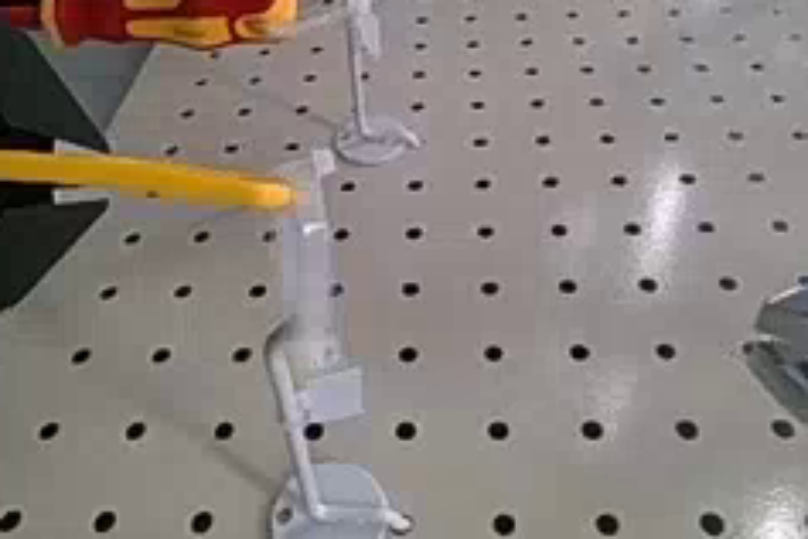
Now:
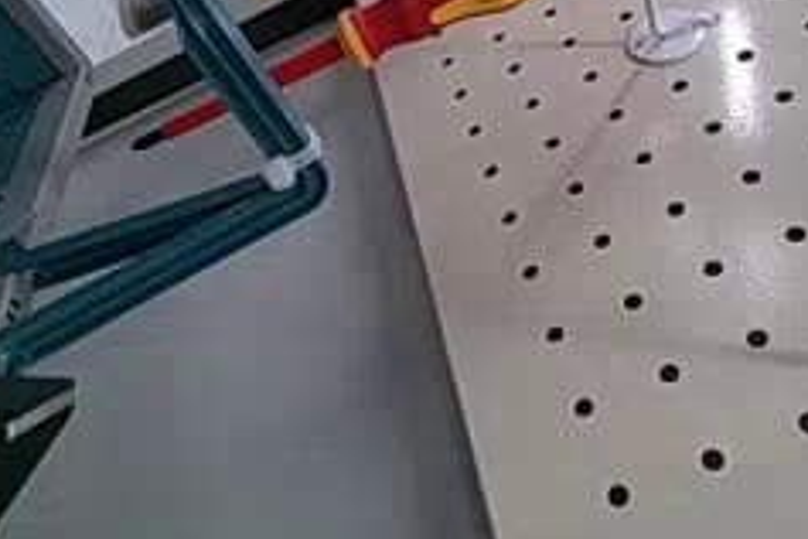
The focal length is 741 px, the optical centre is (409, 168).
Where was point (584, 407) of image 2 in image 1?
[49, 431]
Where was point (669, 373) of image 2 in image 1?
[135, 431]
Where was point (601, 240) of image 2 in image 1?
[182, 291]
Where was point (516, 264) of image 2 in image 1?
[103, 281]
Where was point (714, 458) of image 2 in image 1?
[106, 521]
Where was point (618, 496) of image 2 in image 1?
[10, 521]
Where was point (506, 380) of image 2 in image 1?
[12, 379]
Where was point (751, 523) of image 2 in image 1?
out of view
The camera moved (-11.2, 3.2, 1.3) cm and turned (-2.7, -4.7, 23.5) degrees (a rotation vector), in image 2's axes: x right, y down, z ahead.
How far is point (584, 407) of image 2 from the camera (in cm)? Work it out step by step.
Match in image 1: (49, 431)
Lens distortion: small
Without the rotation = (49, 431) rotated by (2.7, 4.7, -23.5) degrees = (245, 490)
Shift in x = 245 − 584 = -339 px
Pixels from centre = 245 − 409 = -164 px
Depth = (focal length × move right − pixels from centre × move ahead) ÷ shift = (741 × (-11.2) − (-164) × 1.3) ÷ (-339) = (-8299.2 − (-213.2)) ÷ (-339) = -8086 ÷ (-339) = 23.9 cm
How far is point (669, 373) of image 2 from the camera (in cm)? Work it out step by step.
Match in image 1: (135, 431)
Lens distortion: small
Without the rotation = (135, 431) rotated by (2.7, 4.7, -23.5) degrees = (319, 460)
Shift in x = 319 − 669 = -350 px
Pixels from centre = 319 − 409 = -90 px
Depth = (focal length × move right − pixels from centre × move ahead) ÷ shift = (741 × (-11.2) − (-90) × 1.3) ÷ (-350) = (-8299.2 − (-117)) ÷ (-350) = -8182.2 ÷ (-350) = 23.4 cm
